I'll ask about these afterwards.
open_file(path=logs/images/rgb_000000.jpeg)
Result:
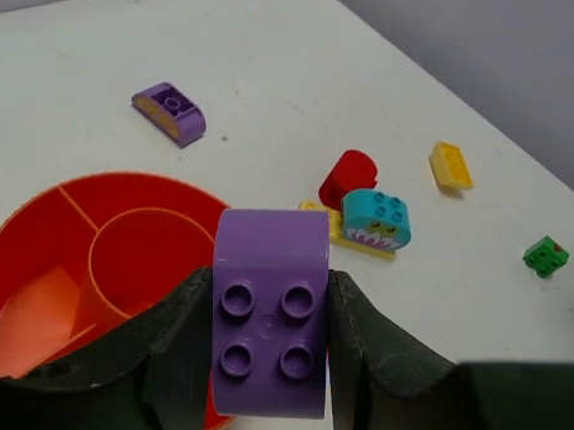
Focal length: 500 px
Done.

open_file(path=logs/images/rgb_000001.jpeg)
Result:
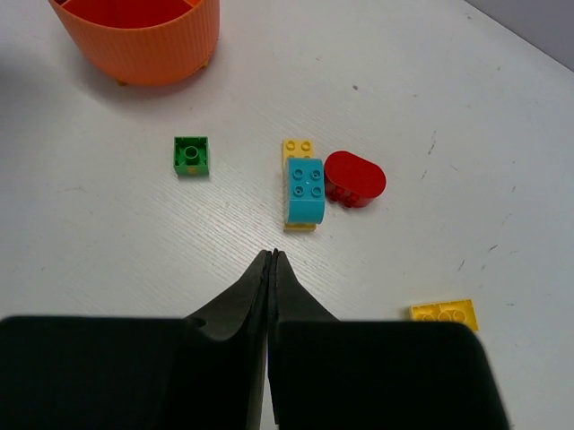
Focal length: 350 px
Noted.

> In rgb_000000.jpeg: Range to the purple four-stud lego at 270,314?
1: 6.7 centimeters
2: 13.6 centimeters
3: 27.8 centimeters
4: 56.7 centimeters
2
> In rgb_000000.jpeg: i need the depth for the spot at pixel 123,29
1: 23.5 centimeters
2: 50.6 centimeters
2
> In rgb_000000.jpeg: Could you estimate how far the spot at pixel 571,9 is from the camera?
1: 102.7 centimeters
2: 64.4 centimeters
2
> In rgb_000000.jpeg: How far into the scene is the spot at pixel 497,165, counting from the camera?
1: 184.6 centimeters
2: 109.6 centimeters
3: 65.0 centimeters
3
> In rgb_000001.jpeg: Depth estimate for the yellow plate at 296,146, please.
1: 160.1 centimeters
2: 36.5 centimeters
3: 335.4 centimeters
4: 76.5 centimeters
2
